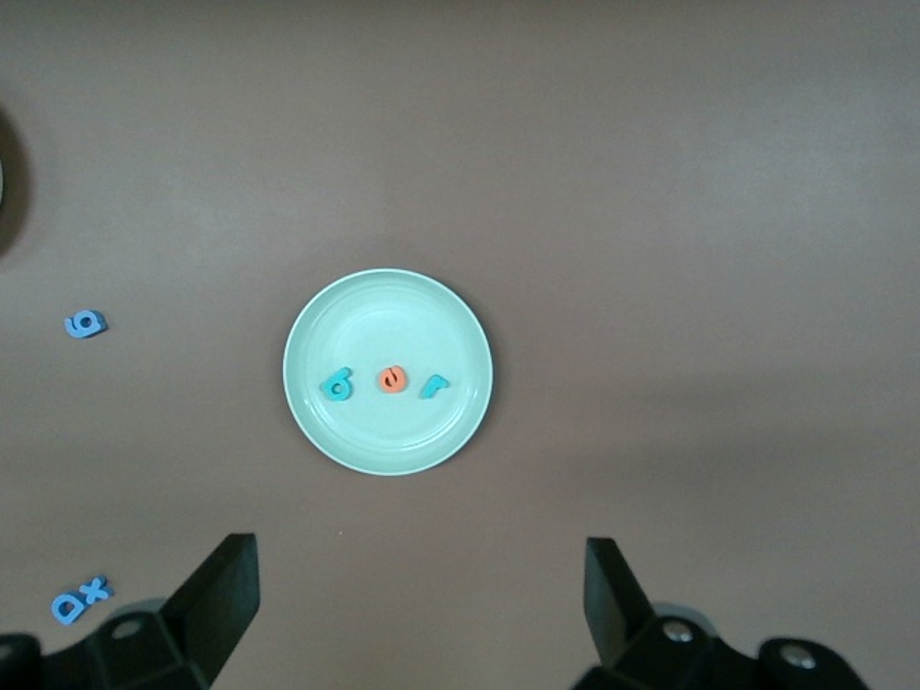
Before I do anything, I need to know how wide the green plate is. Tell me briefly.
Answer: Edge to edge, the green plate spans 0.199 metres.
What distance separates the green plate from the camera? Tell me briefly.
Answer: The camera sees the green plate at a depth of 0.543 metres.
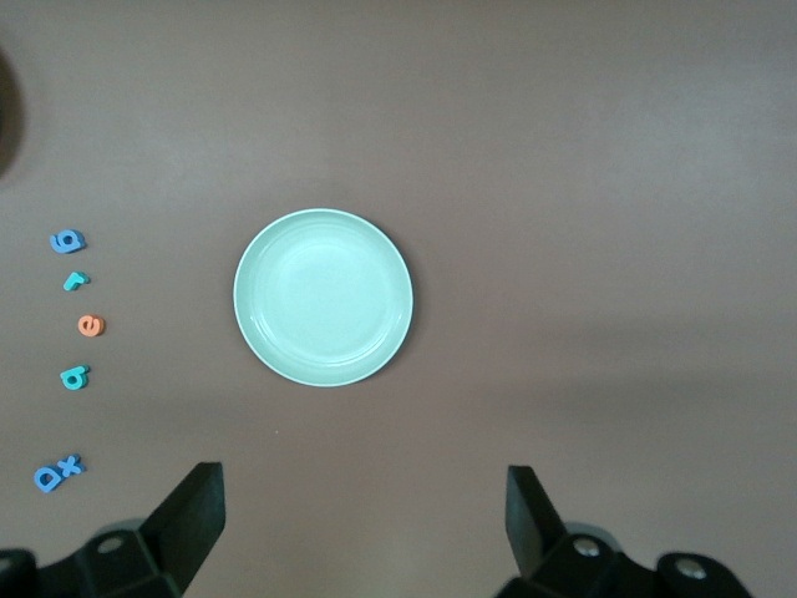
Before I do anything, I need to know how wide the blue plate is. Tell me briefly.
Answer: Edge to edge, the blue plate spans 0.199 metres.
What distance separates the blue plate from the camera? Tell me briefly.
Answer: The camera sees the blue plate at a depth of 0.553 metres.
